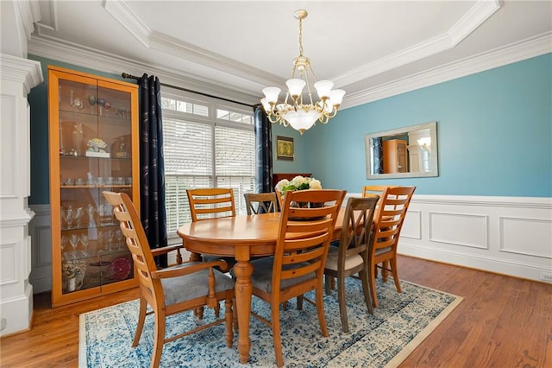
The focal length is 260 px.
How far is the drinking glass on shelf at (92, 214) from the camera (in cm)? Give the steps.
Edges: (90, 204), (93, 227)
Actual span ≈ 24.2 cm
Span in the image = sqrt((93 - 90)^2 + (227 - 204)^2) = 23 px
Distance from the camera = focal length * actual span / span in the image = 260 * 24.2 / 23 = 273.6 cm
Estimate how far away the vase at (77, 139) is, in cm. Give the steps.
Edges: (77, 123), (77, 155)
Actual span ≈ 32.9 cm
Span in the image = 155 - 123 = 32 px
Distance from the camera = focal length * actual span / span in the image = 260 * 32.9 / 32 = 267.3 cm
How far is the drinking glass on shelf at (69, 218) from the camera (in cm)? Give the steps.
Edges: (69, 205), (69, 228)
Actual span ≈ 23.0 cm
Span in the image = 228 - 205 = 23 px
Distance from the camera = focal length * actual span / span in the image = 260 * 23.0 / 23 = 260.0 cm
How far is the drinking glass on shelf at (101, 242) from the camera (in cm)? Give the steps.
Edges: (102, 230), (101, 253)
Actual span ≈ 24.6 cm
Span in the image = sqrt((102 - 101)^2 + (253 - 230)^2) = 23 px
Distance from the camera = focal length * actual span / span in the image = 260 * 24.6 / 23 = 278.1 cm
